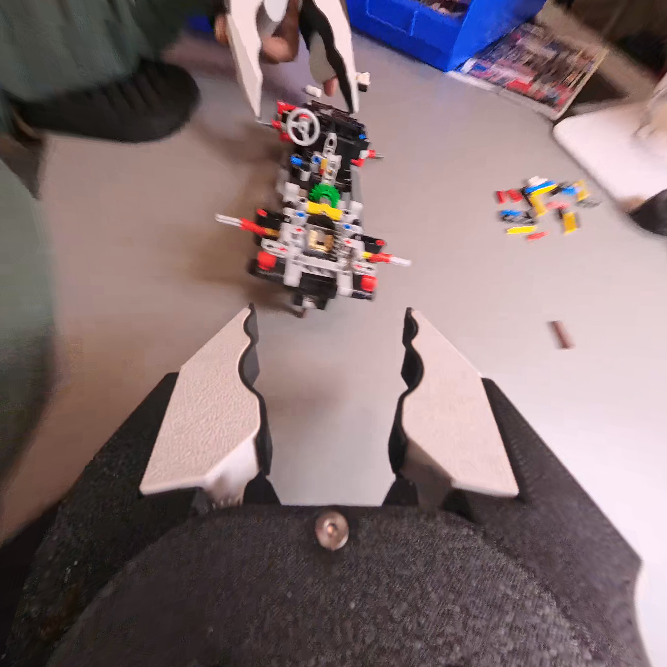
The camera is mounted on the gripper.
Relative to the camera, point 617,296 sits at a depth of 23.9 cm.
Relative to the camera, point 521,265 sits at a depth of 25.0 cm.
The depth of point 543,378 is 20.8 cm.
